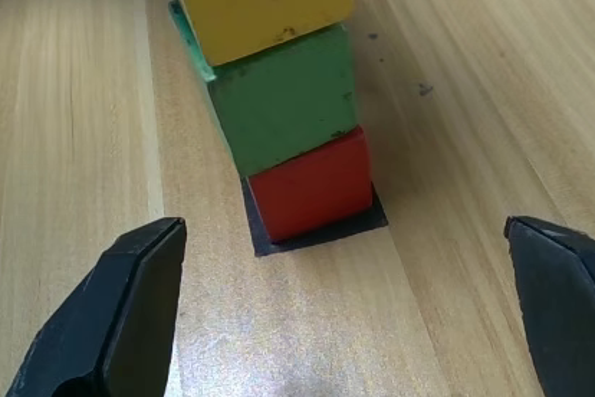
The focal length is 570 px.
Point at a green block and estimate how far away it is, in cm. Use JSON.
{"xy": [283, 99], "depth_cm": 15.7}
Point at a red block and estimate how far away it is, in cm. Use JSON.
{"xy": [318, 187], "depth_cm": 18.8}
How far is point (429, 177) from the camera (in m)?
0.210
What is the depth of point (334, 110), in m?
0.166
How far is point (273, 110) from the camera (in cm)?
15.8
